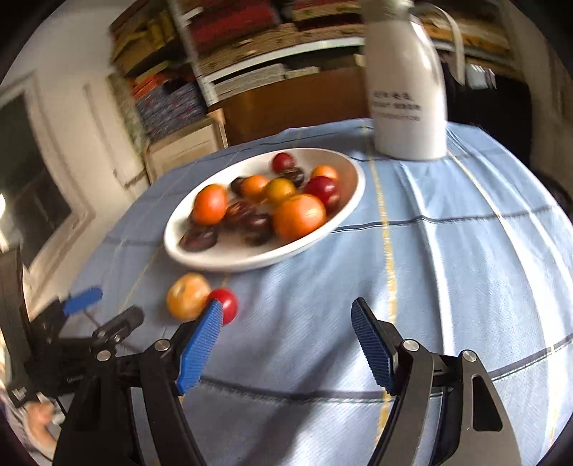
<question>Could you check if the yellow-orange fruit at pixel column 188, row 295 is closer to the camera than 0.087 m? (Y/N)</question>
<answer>N</answer>
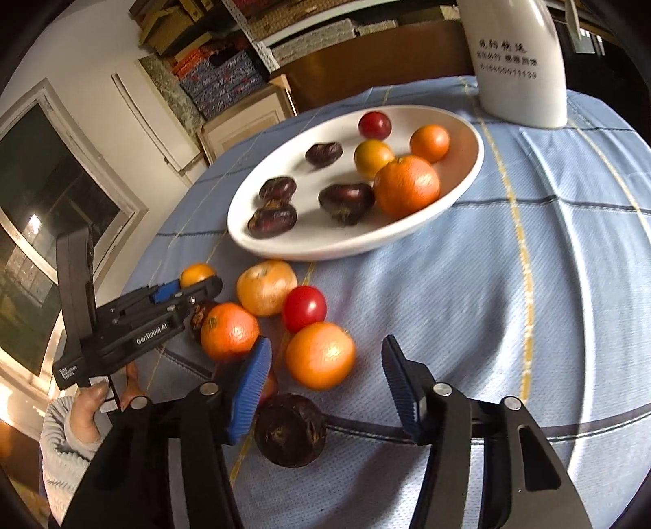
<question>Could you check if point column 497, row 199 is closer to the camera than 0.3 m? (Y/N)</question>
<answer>Y</answer>
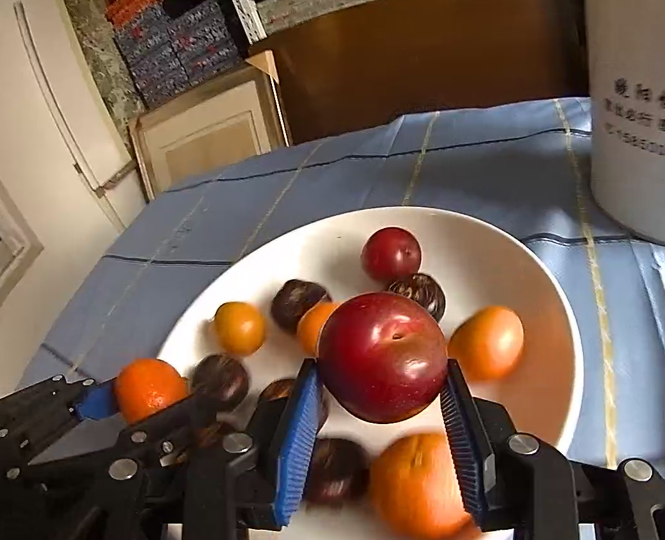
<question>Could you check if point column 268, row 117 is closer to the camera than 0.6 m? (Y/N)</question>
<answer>N</answer>
